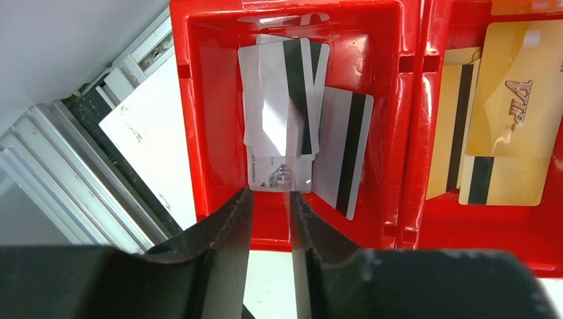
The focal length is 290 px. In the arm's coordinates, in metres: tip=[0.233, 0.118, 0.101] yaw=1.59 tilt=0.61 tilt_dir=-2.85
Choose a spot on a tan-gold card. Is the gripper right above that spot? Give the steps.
Tan-gold card: at (518, 94)
Going straight down, the gripper lands at: (294, 153)
Gap right in the image ≈ 0.146 m
Gap up in the image ≈ 0.050 m
Image right, in the arm's axes = (cos(yaw), sin(yaw)) = (cos(1.59), sin(1.59)) = (-0.019, 1.000)
Image up, in the arm's axes = (-sin(yaw), cos(yaw)) = (-1.000, -0.019)
Move = gap right × image right + gap up × image up = 0.146 × (-0.019, 1.000) + 0.050 × (-1.000, -0.019) = (-0.053, 0.145) m
Target = tip + move = (0.233, 0.118) + (-0.053, 0.145) = (0.180, 0.263) m
Length of the move = √((-0.053)² + 0.145²) = 0.154 m
Lined up (within 0.02 m)? 0.154 ≥ 0.02, so no
